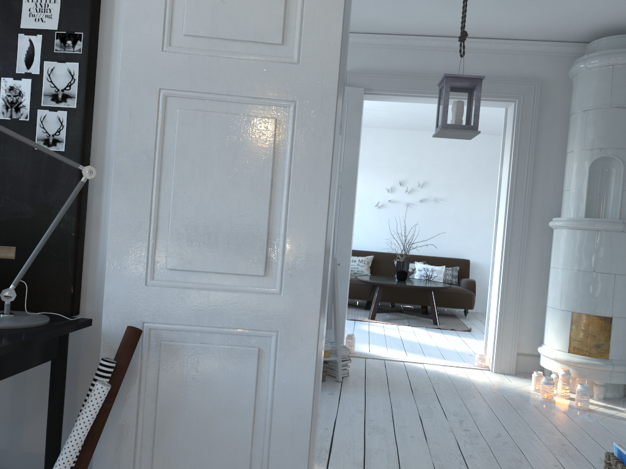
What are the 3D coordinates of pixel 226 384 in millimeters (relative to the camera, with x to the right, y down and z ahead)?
(-270, 437, 1691)

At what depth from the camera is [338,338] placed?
4.01 metres

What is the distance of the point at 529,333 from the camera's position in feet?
15.3

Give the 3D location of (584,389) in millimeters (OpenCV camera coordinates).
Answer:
(1871, 1005, 3740)

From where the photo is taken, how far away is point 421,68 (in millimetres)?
4697

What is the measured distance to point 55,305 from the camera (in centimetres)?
180

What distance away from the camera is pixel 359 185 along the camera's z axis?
8.73 metres

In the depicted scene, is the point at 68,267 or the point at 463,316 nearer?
the point at 68,267

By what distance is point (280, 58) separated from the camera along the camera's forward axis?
1.67m

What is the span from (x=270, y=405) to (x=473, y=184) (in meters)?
7.49

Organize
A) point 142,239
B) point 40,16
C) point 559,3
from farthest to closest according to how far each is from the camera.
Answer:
1. point 559,3
2. point 40,16
3. point 142,239

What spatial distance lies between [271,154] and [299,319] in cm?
52

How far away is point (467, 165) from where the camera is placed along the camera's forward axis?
28.1ft

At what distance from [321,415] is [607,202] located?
2.73 metres

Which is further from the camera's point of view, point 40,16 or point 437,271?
point 437,271

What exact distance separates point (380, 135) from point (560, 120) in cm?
427

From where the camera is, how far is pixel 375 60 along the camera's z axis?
474 cm

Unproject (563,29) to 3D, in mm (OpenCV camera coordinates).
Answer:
(1956, -1681, 4224)

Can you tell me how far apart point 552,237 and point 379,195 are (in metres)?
4.43

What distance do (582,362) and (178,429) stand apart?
3.36 m

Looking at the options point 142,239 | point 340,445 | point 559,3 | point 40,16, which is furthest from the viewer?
point 559,3

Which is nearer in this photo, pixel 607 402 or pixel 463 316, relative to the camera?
pixel 607 402

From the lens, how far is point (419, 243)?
28.4ft
